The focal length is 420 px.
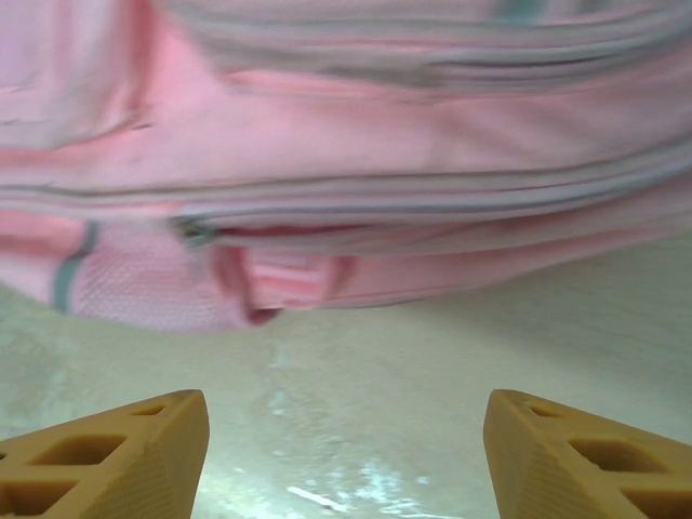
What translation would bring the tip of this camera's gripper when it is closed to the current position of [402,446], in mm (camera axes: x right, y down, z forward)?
(22, 44, 86)

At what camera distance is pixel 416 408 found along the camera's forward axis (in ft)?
0.592

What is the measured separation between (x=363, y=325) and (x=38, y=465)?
0.139 meters

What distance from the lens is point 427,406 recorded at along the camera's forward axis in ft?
0.589

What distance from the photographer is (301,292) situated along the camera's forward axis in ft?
0.476

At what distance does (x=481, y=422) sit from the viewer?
17.3cm

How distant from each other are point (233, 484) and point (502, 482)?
0.150 metres

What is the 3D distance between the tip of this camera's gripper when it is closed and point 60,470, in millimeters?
54

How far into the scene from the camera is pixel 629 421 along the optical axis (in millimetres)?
161

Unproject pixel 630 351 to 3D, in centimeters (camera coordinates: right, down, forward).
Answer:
(11.1, 3.7, 16.4)

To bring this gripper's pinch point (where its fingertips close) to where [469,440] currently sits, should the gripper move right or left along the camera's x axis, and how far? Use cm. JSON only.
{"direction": "right", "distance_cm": 4.9}

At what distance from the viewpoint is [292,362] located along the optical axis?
0.197 metres

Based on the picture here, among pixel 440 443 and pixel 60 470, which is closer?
pixel 60 470

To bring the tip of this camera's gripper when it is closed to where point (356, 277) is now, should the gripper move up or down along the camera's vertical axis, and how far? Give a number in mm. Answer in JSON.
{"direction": "up", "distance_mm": 29}

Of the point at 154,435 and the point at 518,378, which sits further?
the point at 518,378

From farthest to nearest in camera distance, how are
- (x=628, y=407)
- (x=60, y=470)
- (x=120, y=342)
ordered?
(x=120, y=342)
(x=628, y=407)
(x=60, y=470)

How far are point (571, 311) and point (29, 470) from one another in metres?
0.177

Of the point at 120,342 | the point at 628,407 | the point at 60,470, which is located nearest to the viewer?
the point at 60,470

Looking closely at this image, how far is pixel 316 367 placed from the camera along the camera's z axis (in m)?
0.194

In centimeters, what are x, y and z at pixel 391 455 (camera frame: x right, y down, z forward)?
(1.9, 8.4, 18.0)

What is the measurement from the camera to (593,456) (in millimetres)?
73

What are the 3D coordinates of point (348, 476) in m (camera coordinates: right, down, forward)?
(0.000, 0.095, 0.183)

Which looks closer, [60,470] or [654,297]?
[60,470]

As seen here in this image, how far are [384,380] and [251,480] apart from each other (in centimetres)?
7.8

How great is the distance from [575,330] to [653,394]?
0.035 metres

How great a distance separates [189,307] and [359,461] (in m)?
0.099

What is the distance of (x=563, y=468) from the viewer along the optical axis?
2.47 inches
